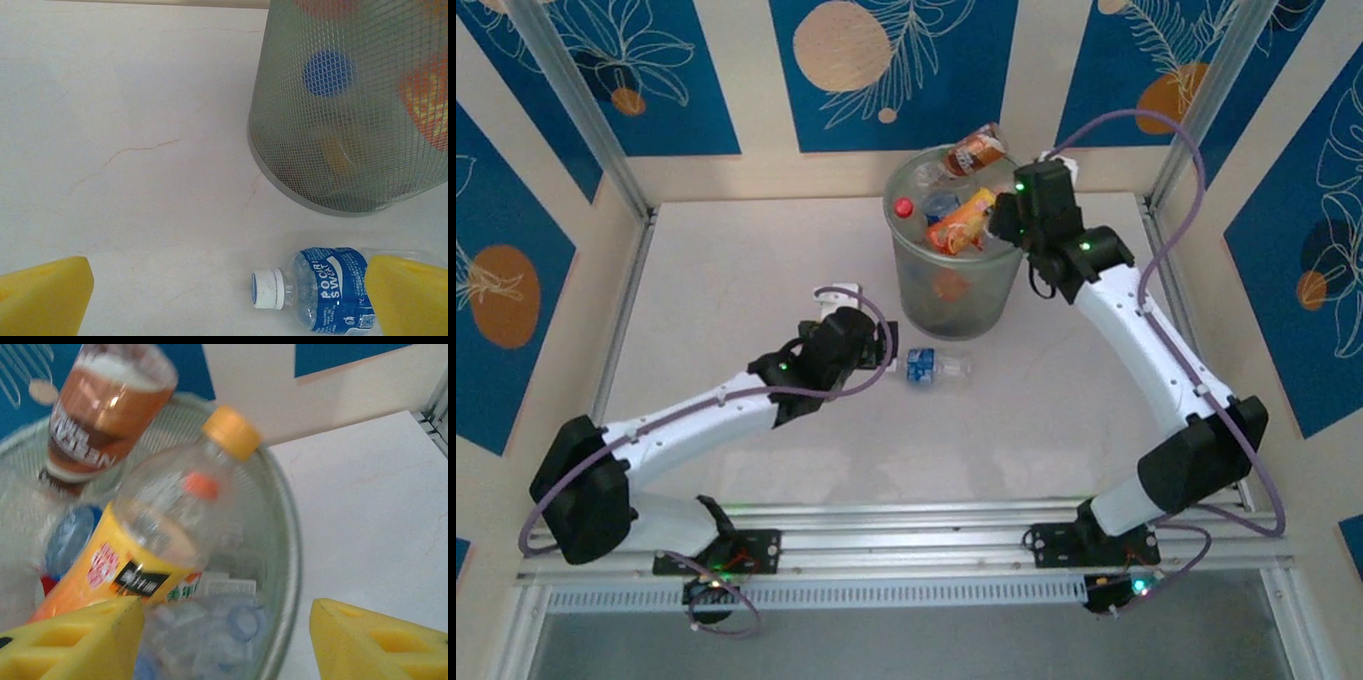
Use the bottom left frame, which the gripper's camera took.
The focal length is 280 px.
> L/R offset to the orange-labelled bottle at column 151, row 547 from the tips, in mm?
37mm to the left
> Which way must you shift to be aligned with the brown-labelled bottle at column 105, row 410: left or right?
left
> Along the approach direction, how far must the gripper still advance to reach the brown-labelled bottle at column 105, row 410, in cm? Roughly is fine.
around 10cm
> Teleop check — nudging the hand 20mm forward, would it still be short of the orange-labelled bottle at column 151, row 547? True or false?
true
